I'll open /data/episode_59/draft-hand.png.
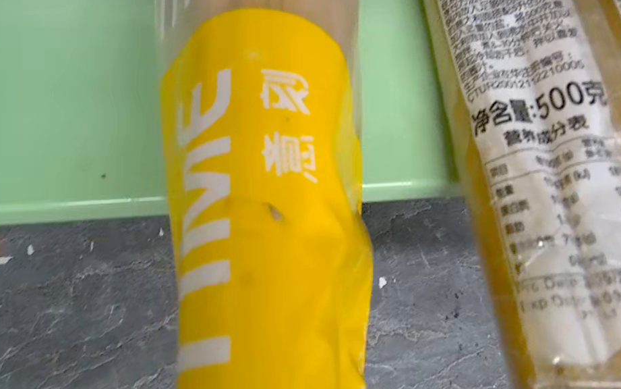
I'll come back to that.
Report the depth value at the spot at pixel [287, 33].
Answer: 0.090 metres
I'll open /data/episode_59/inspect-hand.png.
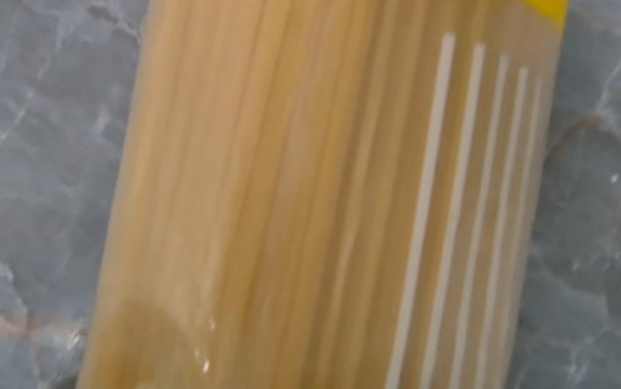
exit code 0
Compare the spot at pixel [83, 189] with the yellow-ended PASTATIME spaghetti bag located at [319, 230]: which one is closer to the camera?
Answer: the yellow-ended PASTATIME spaghetti bag located at [319, 230]
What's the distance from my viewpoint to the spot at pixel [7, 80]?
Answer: 0.098 metres
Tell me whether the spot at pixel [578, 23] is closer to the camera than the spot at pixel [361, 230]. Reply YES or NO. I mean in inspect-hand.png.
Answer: NO
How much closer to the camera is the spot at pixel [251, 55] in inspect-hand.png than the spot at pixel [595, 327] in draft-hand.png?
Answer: 0.034 metres
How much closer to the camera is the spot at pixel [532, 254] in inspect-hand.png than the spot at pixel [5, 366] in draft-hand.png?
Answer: 0.104 metres
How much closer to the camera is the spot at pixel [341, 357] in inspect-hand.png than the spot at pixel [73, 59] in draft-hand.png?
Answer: 0.077 metres
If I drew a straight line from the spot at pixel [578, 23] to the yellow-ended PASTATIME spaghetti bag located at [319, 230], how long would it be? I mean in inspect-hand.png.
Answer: 0.083 metres
